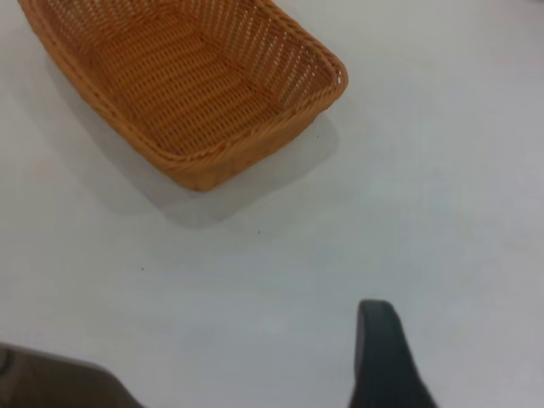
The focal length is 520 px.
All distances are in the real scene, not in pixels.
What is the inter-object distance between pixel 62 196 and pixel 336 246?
0.26 m

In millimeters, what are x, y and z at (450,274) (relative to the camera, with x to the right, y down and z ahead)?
(165, 60, 469)

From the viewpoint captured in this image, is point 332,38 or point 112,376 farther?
point 332,38

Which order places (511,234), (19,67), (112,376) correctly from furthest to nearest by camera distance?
(19,67)
(511,234)
(112,376)

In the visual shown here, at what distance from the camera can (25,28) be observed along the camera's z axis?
59.8cm

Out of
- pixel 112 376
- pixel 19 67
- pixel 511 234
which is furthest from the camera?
pixel 19 67

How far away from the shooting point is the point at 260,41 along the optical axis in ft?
1.73

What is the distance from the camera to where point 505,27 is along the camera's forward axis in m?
0.65

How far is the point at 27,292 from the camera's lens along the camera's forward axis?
43.9 cm

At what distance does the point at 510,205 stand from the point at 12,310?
0.46 m

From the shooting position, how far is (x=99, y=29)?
567 millimetres

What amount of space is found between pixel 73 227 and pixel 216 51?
249mm

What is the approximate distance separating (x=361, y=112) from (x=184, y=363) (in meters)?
0.32

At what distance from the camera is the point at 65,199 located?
1.599ft

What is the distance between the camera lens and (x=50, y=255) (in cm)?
45.8

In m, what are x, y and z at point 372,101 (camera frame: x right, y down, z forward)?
(0.116, -0.118, 0.571)

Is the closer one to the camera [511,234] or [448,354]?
[448,354]

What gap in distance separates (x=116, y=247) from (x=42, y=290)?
0.07 metres

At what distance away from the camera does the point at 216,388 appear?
1.339ft

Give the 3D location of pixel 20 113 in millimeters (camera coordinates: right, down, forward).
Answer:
(-253, -98, 536)

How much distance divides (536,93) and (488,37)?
3.76 inches

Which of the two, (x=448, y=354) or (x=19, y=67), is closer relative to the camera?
(x=448, y=354)

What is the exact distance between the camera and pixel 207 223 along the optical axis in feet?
1.58
